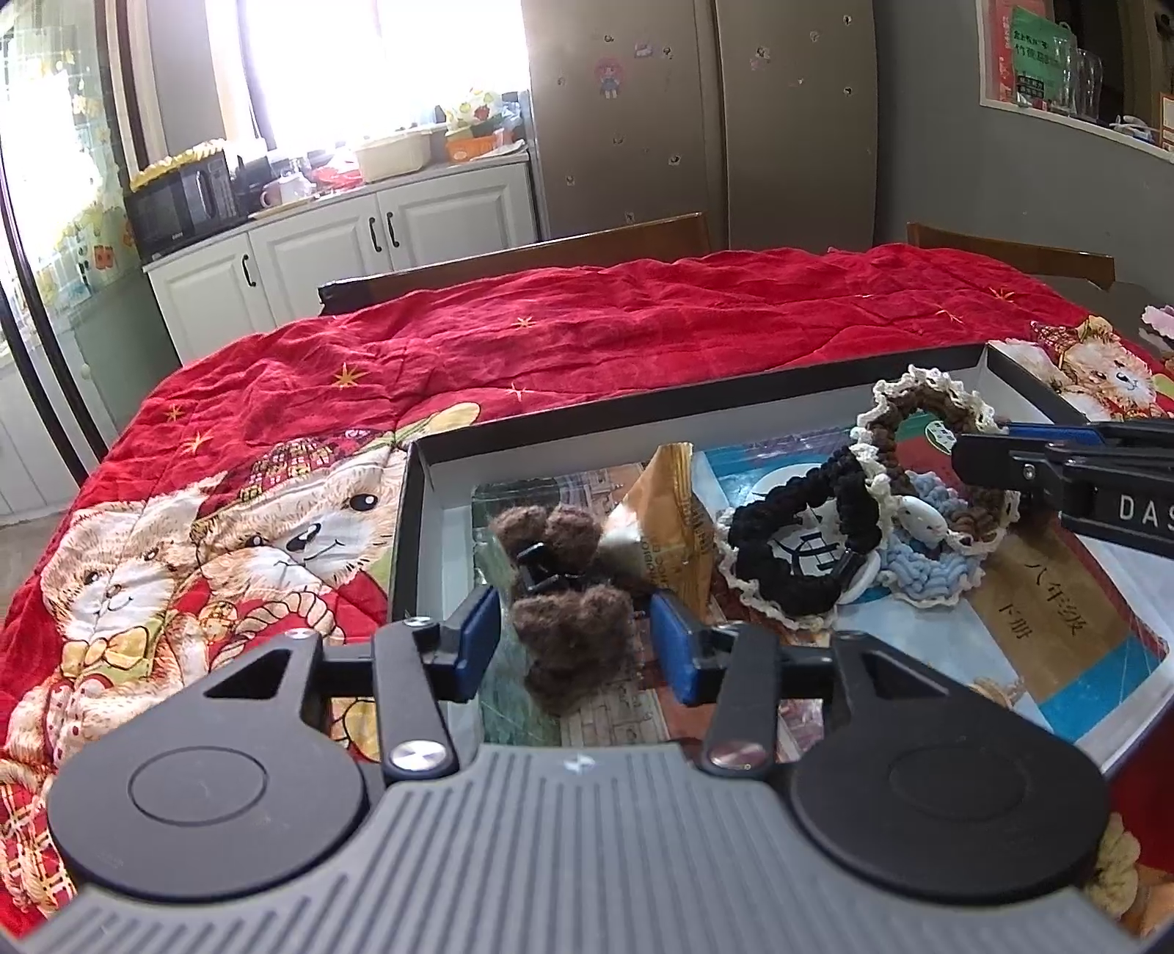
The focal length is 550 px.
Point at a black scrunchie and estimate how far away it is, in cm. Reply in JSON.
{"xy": [800, 594], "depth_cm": 16.6}
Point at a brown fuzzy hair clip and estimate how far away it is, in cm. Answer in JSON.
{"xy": [572, 627], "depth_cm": 13.8}
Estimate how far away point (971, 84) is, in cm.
77.6
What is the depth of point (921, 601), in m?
0.17
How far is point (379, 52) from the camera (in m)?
1.46
